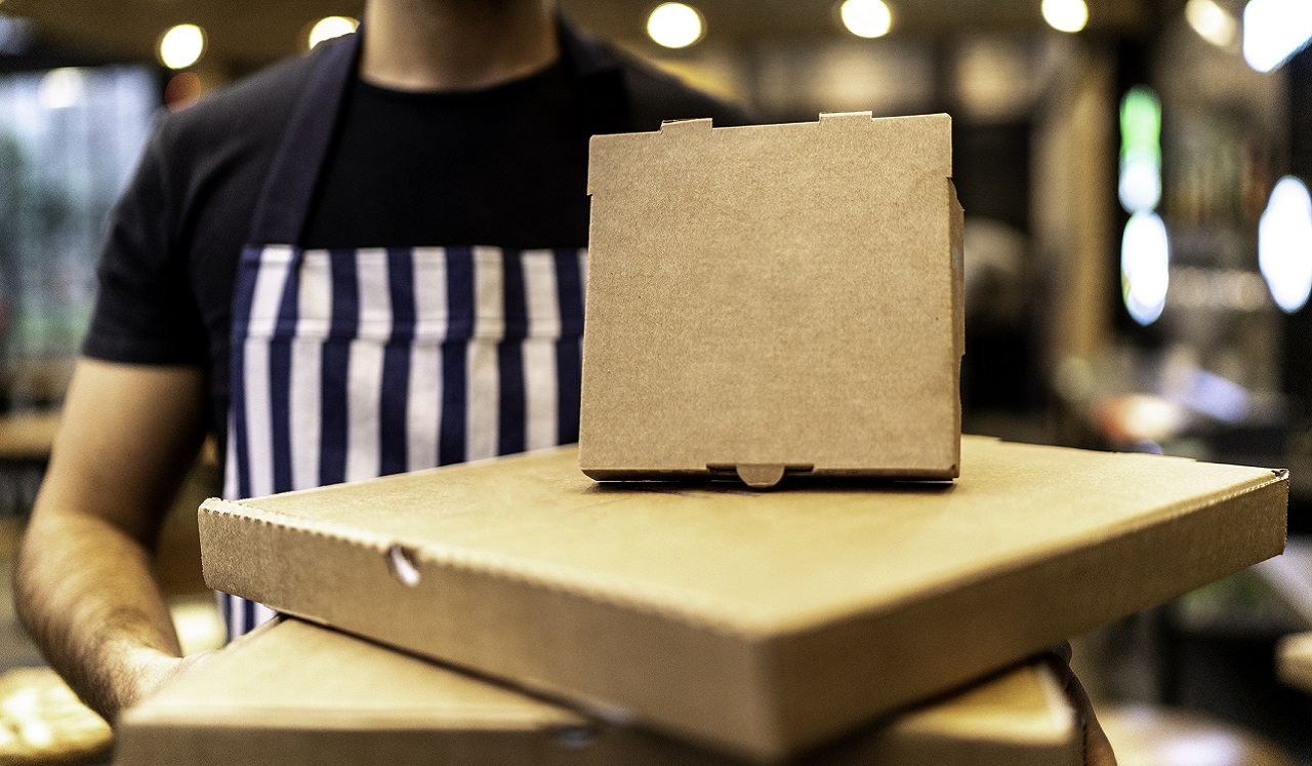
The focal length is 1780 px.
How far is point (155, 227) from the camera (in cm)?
123.8
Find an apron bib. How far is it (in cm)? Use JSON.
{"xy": [387, 344], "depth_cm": 119.4}
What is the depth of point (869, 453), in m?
0.883
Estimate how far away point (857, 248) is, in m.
0.895
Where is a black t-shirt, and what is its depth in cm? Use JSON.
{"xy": [361, 188], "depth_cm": 123.0}
